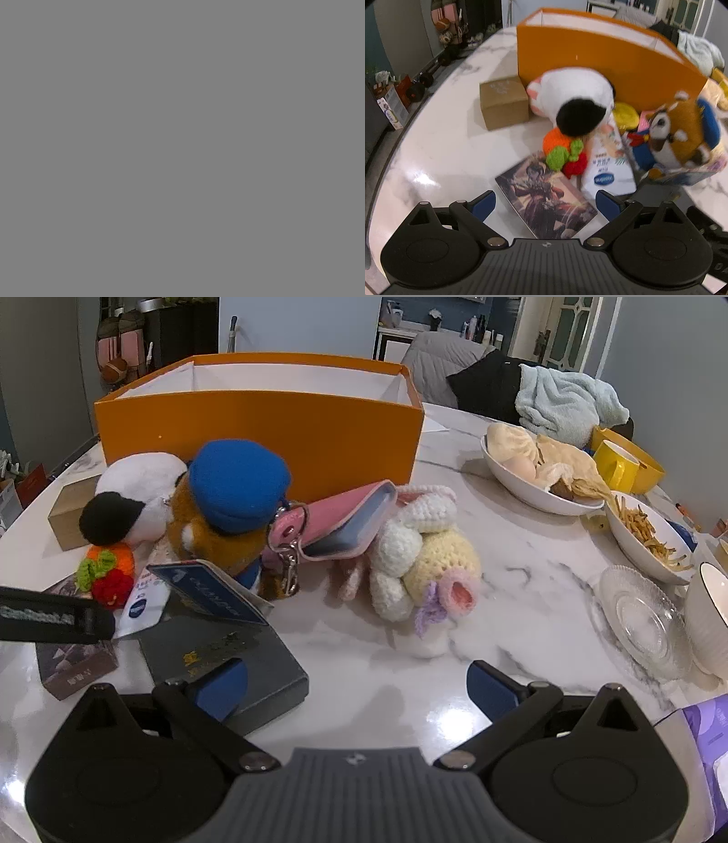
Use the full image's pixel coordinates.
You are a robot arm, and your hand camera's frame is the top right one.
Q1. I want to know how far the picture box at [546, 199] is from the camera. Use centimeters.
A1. 13.8

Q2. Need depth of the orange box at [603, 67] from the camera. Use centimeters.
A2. 19.0

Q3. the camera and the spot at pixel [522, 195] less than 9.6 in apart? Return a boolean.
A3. True

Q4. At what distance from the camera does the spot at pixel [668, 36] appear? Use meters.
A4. 0.537

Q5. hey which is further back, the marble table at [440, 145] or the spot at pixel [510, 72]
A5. spot at pixel [510, 72]

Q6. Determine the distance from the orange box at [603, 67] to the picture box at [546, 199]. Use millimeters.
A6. 173

